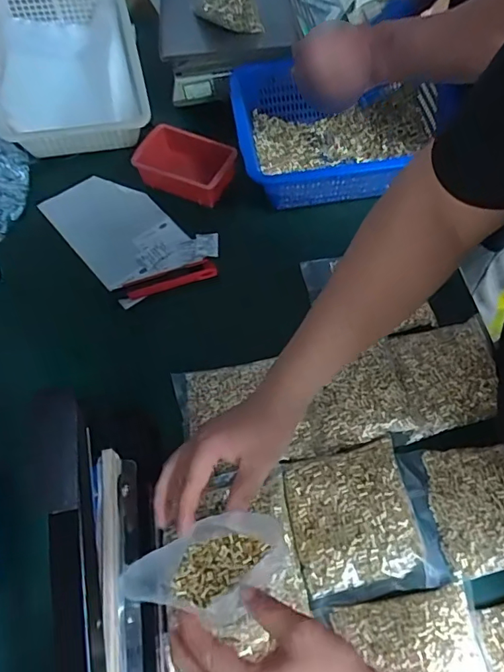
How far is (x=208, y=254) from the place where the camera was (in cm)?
76.0

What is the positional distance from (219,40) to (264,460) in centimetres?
71.0

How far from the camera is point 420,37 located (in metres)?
0.527

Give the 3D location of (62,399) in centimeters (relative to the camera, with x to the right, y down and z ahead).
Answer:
(-30.2, 10.4, 82.0)

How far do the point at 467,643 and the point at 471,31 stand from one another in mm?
632

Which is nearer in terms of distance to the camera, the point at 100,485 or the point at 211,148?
the point at 100,485

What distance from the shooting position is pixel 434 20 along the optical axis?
520 mm

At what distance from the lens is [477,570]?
0.517 meters

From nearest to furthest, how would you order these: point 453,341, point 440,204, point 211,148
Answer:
1. point 440,204
2. point 453,341
3. point 211,148

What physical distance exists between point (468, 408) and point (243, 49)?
66.1 cm

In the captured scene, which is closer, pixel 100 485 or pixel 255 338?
pixel 100 485

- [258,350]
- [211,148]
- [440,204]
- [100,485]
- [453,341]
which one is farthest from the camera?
[258,350]

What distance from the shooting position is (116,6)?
921 mm

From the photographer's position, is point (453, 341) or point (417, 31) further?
point (453, 341)

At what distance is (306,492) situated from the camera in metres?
0.563

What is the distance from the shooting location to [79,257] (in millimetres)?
768

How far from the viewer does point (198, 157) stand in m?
0.780

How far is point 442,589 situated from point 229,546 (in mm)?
240

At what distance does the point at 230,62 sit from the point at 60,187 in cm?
34.7

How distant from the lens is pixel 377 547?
531 mm

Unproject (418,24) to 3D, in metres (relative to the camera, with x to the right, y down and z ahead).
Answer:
(0.186, -0.343, 0.530)

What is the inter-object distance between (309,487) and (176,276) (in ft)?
1.169

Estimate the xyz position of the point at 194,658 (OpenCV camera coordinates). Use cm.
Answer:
(-4.3, 25.2, 38.3)
